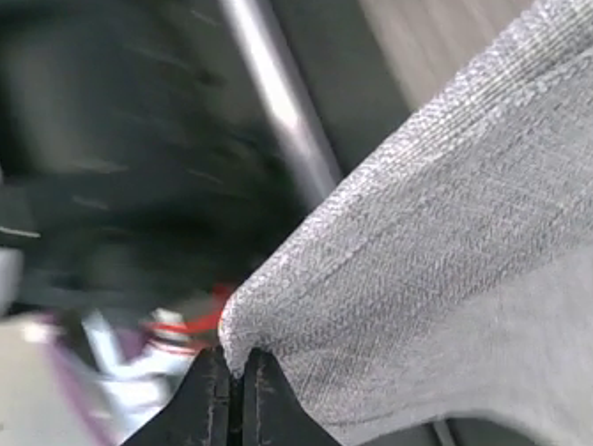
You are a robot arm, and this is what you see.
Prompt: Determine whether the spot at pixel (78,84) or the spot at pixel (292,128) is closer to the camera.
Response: The spot at pixel (78,84).

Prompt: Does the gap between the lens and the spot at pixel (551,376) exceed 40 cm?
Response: No.

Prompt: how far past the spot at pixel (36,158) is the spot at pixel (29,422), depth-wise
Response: 17.9 cm.

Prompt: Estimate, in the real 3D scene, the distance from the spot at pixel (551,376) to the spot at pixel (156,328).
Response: 15.8 cm.

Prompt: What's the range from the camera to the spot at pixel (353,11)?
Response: 28.2 cm.

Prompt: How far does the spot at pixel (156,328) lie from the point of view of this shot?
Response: 29.2 cm.

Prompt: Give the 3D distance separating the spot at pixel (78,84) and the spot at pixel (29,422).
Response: 23.0 cm.

